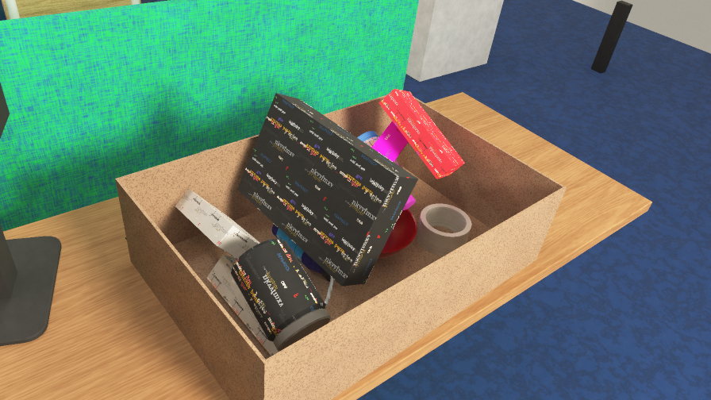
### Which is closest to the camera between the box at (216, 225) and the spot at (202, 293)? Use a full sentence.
Out of the box at (216, 225) and the spot at (202, 293), closest to the camera is the spot at (202, 293).

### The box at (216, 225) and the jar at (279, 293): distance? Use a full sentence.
The box at (216, 225) and the jar at (279, 293) sit about 17.6 centimeters from each other.

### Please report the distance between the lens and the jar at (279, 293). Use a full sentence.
The z-distance from the camera to the jar at (279, 293) is 70.6 centimeters.

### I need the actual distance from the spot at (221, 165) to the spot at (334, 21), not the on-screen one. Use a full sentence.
The spot at (334, 21) lies at a distance from the spot at (221, 165) of about 68.7 centimeters.

